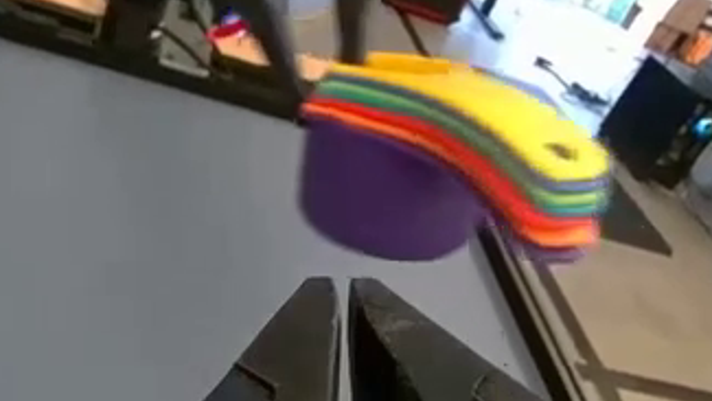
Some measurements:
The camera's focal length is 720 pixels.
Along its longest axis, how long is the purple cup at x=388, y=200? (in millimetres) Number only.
73

